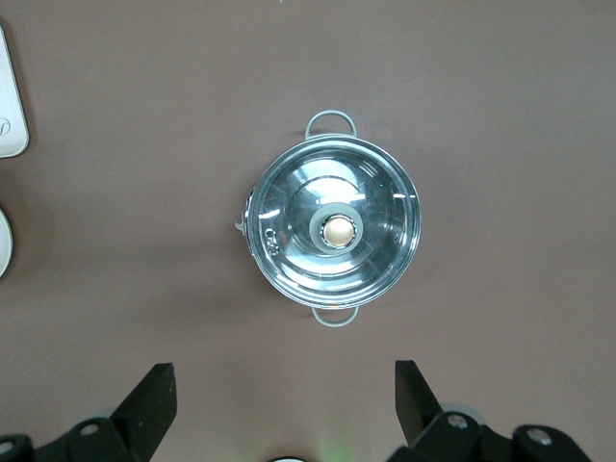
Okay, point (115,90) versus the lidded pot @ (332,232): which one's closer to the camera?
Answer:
Closer: the lidded pot @ (332,232)
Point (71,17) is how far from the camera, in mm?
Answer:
Approximately 578 mm.
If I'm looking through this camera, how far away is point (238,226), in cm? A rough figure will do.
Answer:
About 54 cm from the camera.
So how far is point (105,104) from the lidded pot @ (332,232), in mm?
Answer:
439 mm or so.
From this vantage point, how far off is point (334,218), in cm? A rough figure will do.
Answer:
46 cm or so.
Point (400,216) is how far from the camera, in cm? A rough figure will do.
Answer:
About 55 cm from the camera.
